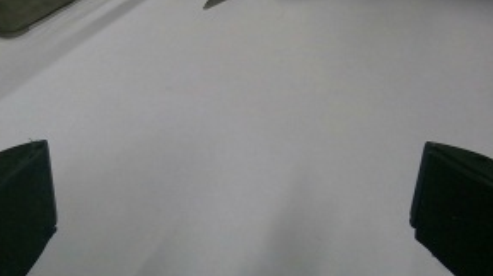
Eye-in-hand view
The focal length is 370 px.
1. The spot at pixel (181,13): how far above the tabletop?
0.0 inches.
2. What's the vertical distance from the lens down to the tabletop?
5.4 inches.
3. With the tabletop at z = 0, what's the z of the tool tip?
1.8 inches.
